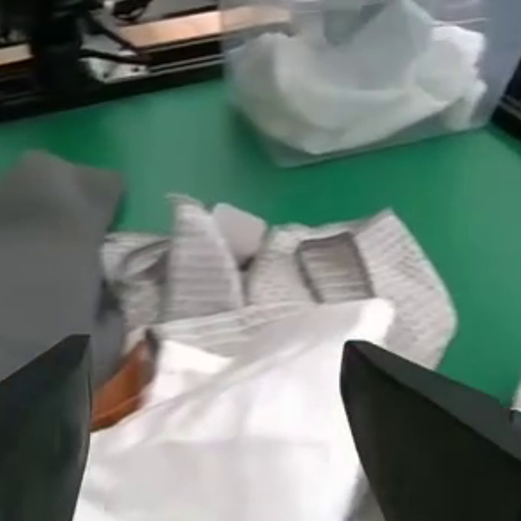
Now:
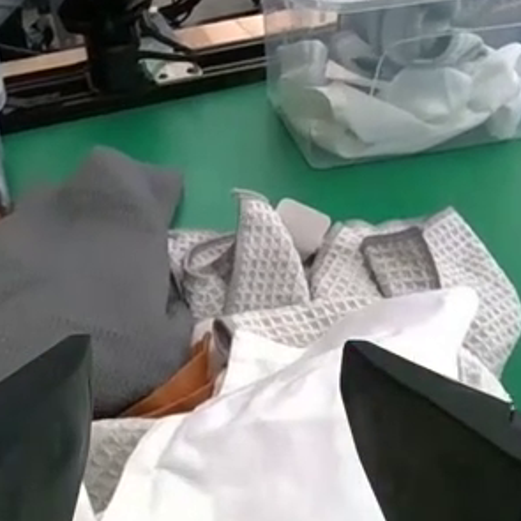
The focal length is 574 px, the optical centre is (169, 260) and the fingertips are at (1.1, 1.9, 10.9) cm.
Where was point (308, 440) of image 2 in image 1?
[215, 461]
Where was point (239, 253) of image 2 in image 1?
[172, 259]
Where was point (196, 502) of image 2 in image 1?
out of view
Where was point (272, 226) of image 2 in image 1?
[206, 232]
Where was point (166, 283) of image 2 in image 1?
[97, 291]
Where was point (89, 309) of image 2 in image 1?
[14, 321]
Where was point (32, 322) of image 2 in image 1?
out of view
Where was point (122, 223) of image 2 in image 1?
[53, 229]
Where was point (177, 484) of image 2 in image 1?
[86, 508]
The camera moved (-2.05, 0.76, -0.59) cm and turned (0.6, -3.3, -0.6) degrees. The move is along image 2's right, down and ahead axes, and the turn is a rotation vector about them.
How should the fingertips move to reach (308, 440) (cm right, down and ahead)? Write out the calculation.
In image 1: (215, 461)
Lens distortion: small
Without the rotation = (215, 461) rotated by (-0.6, 3.3, 0.6) degrees = (247, 470)
Shift in x = 247 − 308 = -61 px
Pixels from centre = 247 − 169 = 78 px
Depth = (focal length × move right − pixels from centre × move ahead) ÷ shift = (574 × (-2.05) − 78 × (-0.59)) ÷ (-61) = (-1176.7 − (-46.02)) ÷ (-61) = -1130.68 ÷ (-61) = 18.5 cm
Right of the camera = (x − centre x) × depth ÷ focal length = (308 − 169) × 18.5 ÷ 574 = 4.5 cm
Down from the camera = (y − centre y) × depth ÷ focal length = (440 − 260) × 18.5 ÷ 574 = 5.8 cm
Offset = (right, down, depth) − fingertips = (4.5, 5.8, 18.5) − (1.1, 1.9, 10.9) = (3.4, 3.9, 7.6) cm
Between the fingers? no
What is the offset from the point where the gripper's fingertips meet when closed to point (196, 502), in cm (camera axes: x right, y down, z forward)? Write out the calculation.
In image 1: out of view, so can't triangulate
Depth by eye ≈ 18.7 cm
Right of the camera = (x − centre x) × depth ÷ focal length = (196 − 169) × 18.7 ÷ 574 = 0.9 cm
Down from the camera = (y − centre y) × depth ÷ focal length = (502 − 260) × 18.7 ÷ 574 = 7.9 cm
Offset = (right, down, depth) − fingertips = (0.9, 7.9, 18.7) − (1.1, 1.9, 10.9) = (-0.2, 6.0, 7.8) cm
Between the fingers? no
